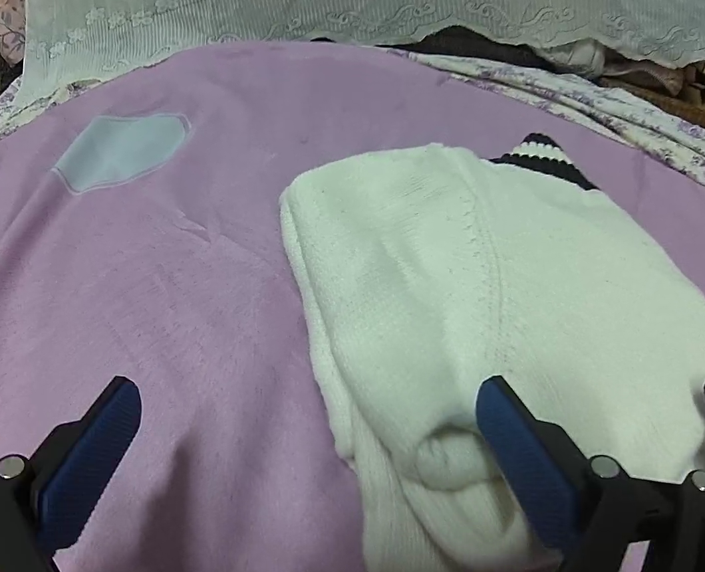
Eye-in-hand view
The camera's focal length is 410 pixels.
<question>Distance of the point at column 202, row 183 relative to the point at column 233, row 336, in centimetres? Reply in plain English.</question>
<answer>~15.3 centimetres</answer>
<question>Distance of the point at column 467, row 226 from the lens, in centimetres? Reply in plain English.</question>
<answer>Maybe 18.3 centimetres.</answer>
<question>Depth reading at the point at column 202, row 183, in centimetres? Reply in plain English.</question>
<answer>Estimated at 27.7 centimetres.</answer>
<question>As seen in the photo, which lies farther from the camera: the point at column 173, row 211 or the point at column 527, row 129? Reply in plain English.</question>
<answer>Looks like the point at column 527, row 129.</answer>
